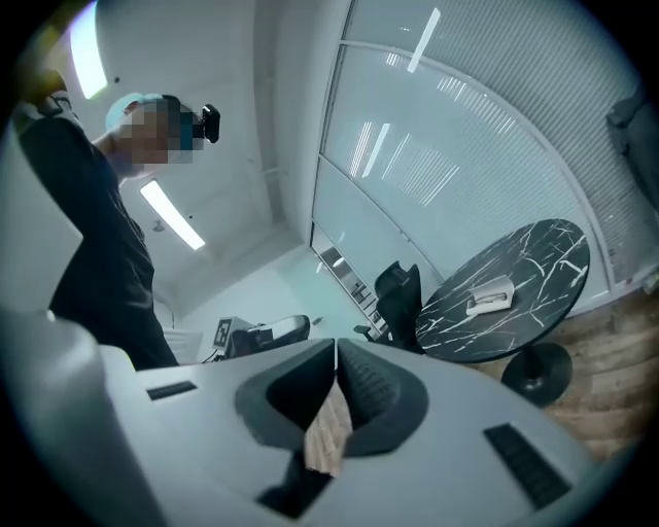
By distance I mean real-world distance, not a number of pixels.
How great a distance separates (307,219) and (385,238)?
63.53 inches

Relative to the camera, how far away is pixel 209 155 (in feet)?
5.174

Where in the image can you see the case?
(491,297)

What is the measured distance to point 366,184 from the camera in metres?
1.277

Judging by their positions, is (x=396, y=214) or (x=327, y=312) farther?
(x=327, y=312)

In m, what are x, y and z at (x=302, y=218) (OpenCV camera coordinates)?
(-0.555, -0.787, 2.783)

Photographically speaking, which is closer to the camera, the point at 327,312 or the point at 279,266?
the point at 327,312

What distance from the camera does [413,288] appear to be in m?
1.084

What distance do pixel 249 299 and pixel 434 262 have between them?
2.878m

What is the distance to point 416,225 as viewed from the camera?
1.084 metres

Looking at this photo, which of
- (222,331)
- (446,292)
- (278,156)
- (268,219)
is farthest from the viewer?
(268,219)

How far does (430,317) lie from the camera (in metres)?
0.626

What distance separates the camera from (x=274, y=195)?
9.630 ft

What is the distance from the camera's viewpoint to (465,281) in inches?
24.57

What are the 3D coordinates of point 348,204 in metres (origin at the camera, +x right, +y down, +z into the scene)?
(0.173, -0.611, 1.601)

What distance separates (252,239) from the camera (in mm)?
3219

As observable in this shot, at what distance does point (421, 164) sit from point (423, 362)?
1.127 m

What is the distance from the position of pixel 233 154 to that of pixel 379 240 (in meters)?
2.392
